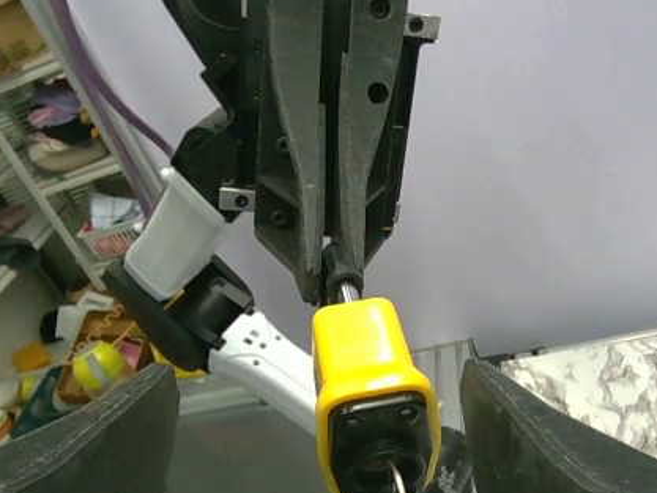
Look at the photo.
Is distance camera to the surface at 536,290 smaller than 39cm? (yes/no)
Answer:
no
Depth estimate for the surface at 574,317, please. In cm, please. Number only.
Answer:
79.3
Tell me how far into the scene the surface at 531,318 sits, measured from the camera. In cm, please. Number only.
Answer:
80.7
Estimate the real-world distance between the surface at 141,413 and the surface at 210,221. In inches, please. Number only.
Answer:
13.0
